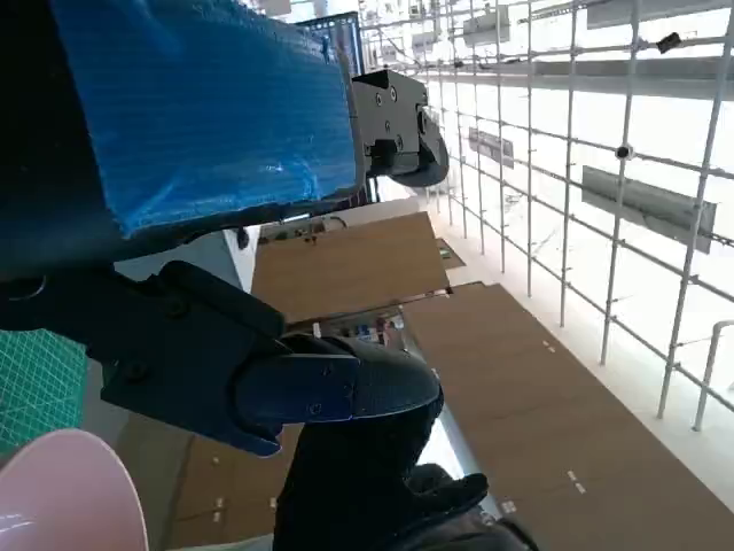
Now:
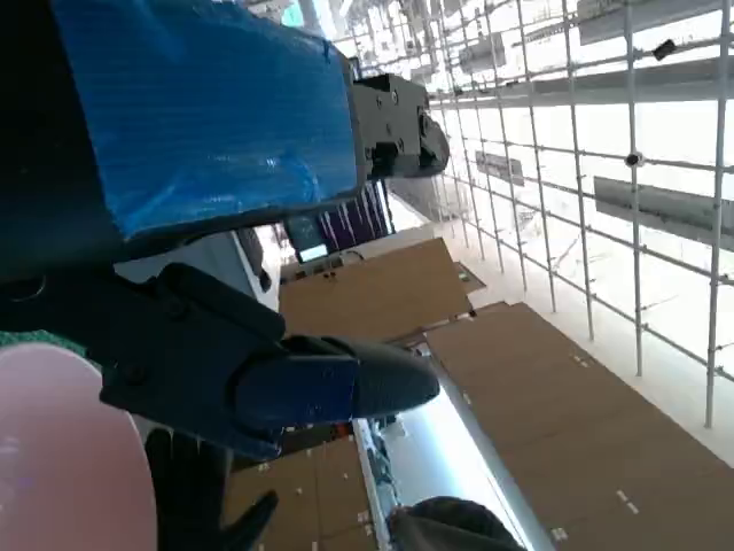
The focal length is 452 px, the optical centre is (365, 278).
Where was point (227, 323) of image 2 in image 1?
on the gripper
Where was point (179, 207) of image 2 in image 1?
on the gripper
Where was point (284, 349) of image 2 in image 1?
on the gripper
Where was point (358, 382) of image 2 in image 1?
on the gripper
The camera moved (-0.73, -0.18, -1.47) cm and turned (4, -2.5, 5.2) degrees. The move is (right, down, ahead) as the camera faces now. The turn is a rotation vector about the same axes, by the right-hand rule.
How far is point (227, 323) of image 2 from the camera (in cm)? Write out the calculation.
Match in image 1: it moves with the camera, so can't triangulate
Estimated depth ≈ 8.1 cm
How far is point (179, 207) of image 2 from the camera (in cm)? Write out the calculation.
Match in image 1: it moves with the camera, so can't triangulate
Estimated depth ≈ 5.8 cm
